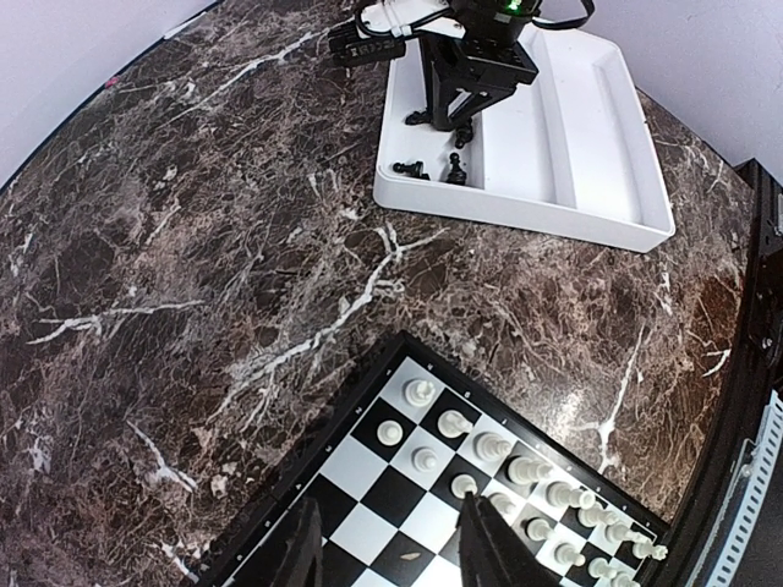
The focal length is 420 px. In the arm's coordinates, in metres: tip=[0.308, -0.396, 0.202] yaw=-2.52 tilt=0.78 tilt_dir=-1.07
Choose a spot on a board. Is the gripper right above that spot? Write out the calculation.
Board: at (350, 465)
Going straight down, the gripper lands at: (359, 473)
Offset right in the picture ~ -0.005 m
Offset up in the picture ~ 0.005 m
Picture right, in the arm's axes = (cos(yaw), sin(yaw)) = (cos(-2.52), sin(-2.52)) = (-0.813, -0.582)
Picture up, in the arm's axes = (-sin(yaw), cos(yaw)) = (0.582, -0.813)
Move = offset right * picture right + offset up * picture up = -0.005 * (-0.813, -0.582) + 0.005 * (0.582, -0.813) = (0.007, -0.001) m
Target = tip + move = (0.308, -0.396) + (0.007, -0.001) = (0.315, -0.397) m
Length of the move = sqrt(0.007**2 + (-0.001)**2) = 0.007 m
Lined up (within 0.02 m)? 0.007 < 0.02, so yes
